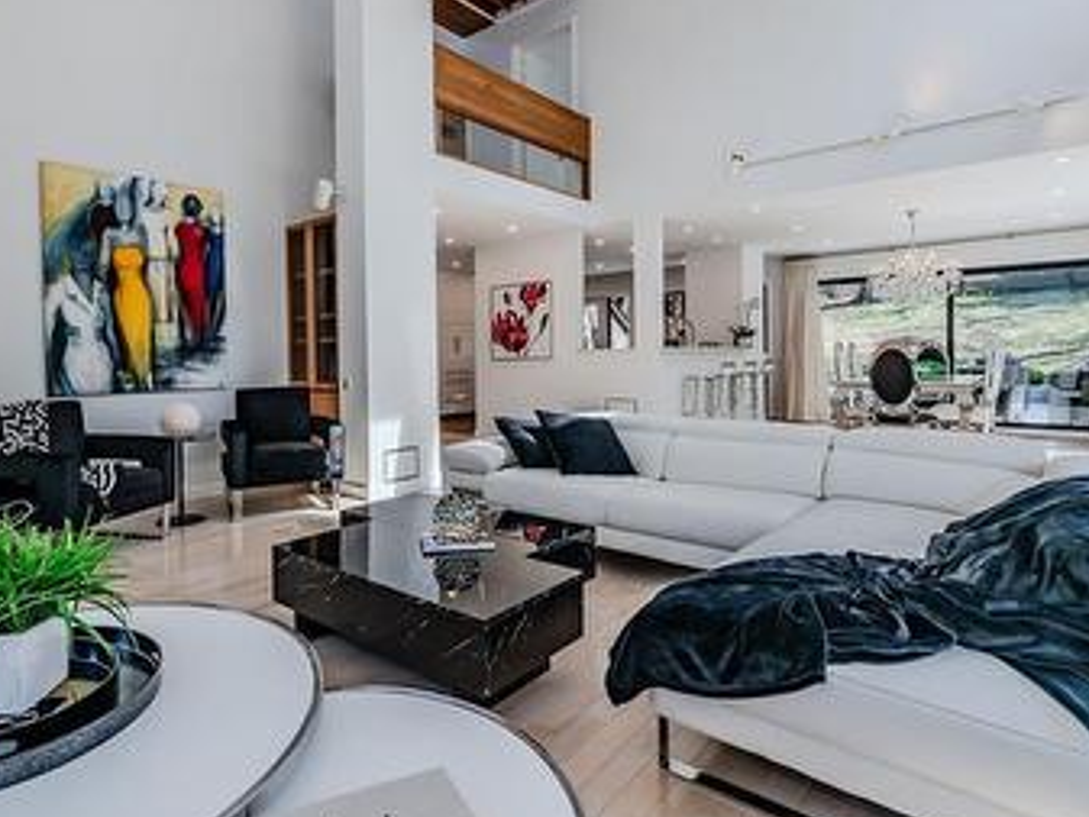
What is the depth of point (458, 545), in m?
2.379
